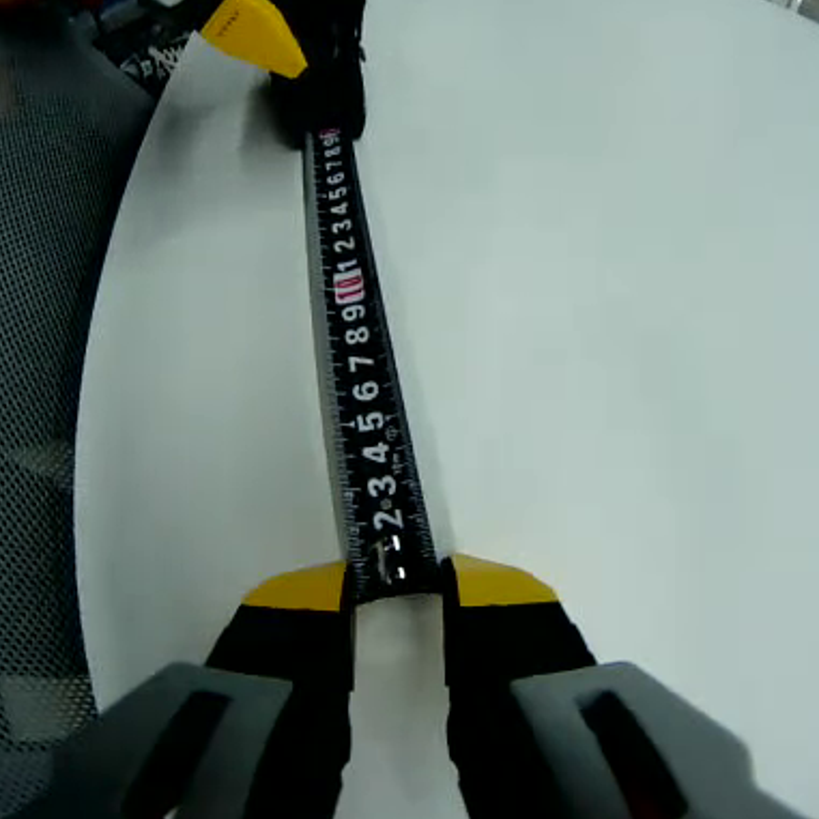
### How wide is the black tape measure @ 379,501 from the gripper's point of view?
2.2 cm

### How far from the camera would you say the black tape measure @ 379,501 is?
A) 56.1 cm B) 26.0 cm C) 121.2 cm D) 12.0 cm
D) 12.0 cm

